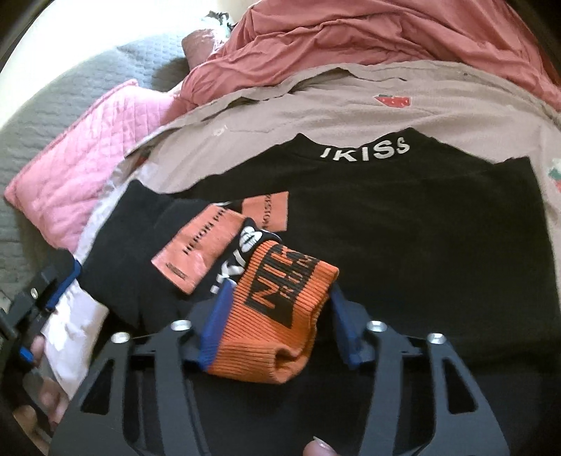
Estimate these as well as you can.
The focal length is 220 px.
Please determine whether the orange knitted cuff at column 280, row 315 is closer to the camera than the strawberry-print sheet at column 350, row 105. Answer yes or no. Yes
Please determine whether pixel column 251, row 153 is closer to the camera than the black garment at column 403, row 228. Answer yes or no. No
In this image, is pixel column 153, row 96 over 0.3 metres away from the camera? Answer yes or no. Yes
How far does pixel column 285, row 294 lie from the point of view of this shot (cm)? 10.6 centimetres
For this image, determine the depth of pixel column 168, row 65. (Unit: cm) 75.8 centimetres
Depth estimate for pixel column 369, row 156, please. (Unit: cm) 18.4 centimetres
